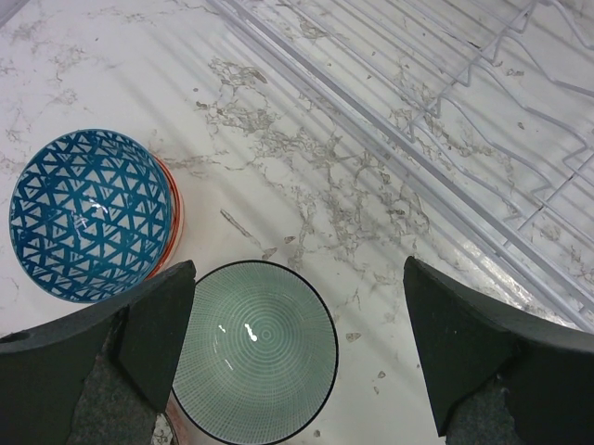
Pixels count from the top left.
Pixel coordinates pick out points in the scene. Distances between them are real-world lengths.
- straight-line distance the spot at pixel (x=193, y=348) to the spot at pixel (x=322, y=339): 88mm.
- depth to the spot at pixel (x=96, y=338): 79mm.
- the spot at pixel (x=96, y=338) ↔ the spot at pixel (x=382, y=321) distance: 226mm.
